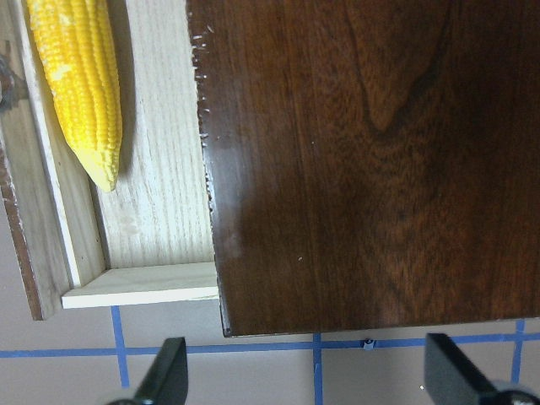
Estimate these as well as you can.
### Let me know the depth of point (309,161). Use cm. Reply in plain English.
Point (309,161) lies at roughly 22.1 centimetres from the camera.

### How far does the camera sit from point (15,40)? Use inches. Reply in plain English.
Point (15,40) has a depth from the camera of 10.3 inches.

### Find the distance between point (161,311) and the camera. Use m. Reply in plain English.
Point (161,311) sits 0.473 metres from the camera.

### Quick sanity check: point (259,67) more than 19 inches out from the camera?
no

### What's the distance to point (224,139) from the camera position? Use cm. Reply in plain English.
In camera coordinates, point (224,139) has a depth of 22.0 centimetres.

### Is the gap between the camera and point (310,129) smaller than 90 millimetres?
no

